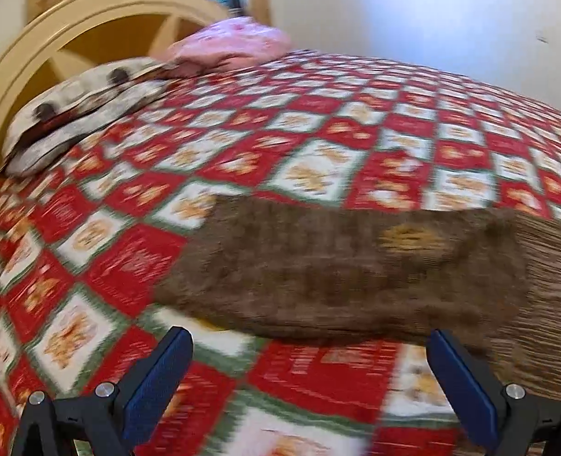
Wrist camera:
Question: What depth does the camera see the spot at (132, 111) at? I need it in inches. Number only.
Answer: 25.0

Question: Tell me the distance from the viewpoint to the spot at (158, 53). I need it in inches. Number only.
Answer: 39.1

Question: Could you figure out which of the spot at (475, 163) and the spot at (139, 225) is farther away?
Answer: spot at (475, 163)

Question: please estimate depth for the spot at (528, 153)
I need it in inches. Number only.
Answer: 13.4

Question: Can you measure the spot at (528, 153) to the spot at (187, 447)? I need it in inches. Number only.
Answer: 23.1

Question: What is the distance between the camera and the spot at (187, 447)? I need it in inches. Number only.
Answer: 4.5

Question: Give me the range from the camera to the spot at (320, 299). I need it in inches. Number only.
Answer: 7.4

